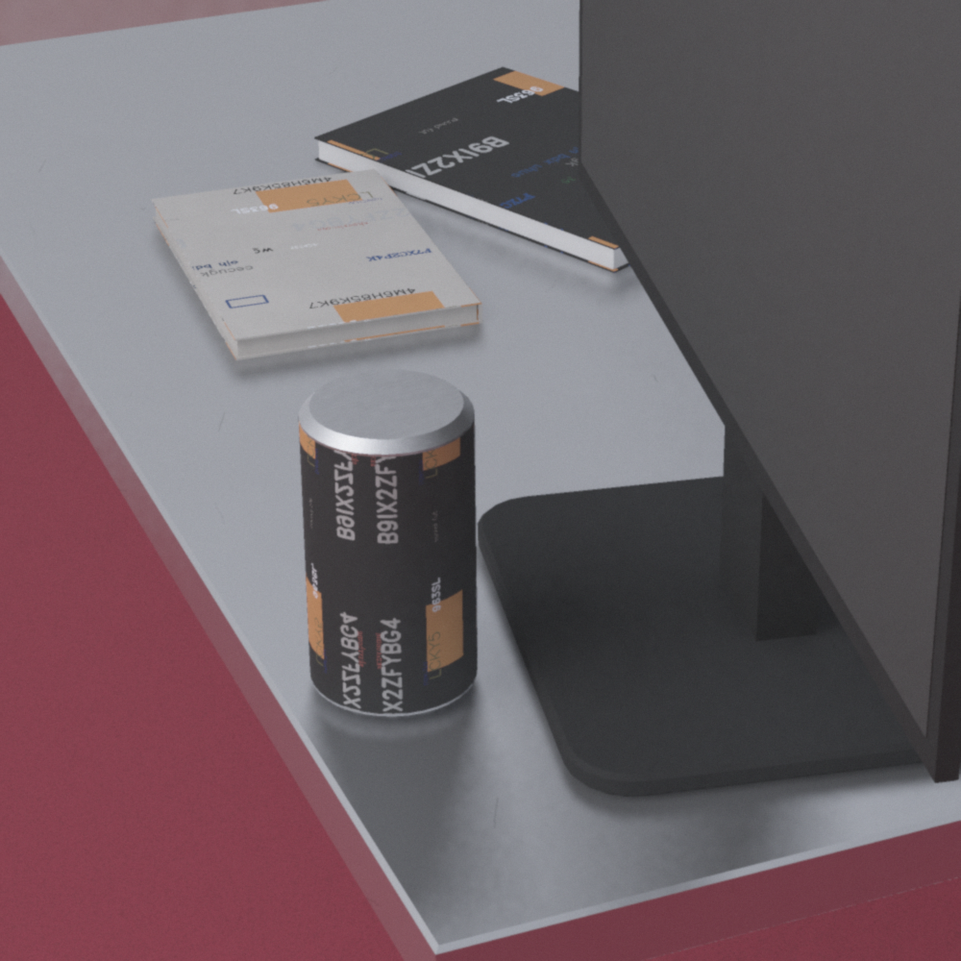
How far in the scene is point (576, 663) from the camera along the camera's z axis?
111.5 centimetres

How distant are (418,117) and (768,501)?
22.88 inches

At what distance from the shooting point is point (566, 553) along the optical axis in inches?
46.88

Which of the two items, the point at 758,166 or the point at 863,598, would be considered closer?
the point at 863,598

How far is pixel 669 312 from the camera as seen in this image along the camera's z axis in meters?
1.176

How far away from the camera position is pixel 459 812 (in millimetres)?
1044

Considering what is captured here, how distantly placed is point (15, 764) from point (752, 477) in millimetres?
1603

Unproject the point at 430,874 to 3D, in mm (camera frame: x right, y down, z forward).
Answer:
(-18, 140, 1012)

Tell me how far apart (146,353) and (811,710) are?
1.454ft

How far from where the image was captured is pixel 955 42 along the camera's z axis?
803 mm

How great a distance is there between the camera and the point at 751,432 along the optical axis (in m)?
1.064

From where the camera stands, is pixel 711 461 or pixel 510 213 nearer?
pixel 711 461

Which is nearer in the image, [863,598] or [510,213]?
[863,598]

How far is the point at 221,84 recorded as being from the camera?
1708mm

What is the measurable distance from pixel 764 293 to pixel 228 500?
1.053ft

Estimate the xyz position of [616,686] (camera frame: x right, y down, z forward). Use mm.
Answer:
(53, 80, 1100)

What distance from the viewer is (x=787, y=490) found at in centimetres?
102.3
